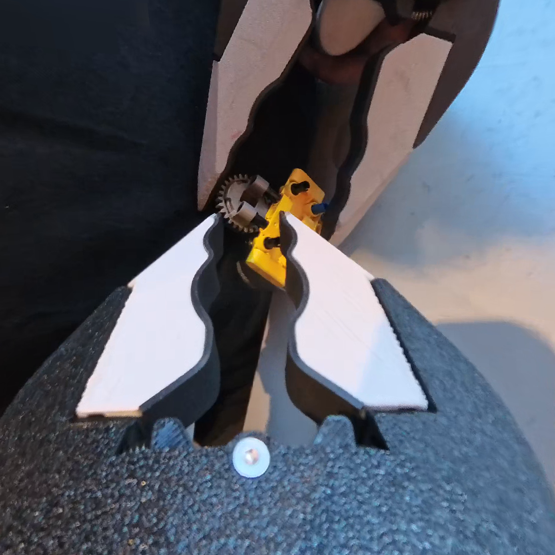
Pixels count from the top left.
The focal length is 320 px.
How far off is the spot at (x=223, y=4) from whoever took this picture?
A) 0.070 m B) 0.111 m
B)

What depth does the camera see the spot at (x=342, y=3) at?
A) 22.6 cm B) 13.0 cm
B)

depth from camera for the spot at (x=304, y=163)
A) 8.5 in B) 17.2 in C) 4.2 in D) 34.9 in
A)

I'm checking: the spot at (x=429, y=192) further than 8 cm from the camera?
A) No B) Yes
B)

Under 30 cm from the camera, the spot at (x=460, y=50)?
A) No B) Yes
B)

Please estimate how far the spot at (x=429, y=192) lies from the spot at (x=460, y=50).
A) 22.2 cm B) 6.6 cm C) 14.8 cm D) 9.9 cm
B)

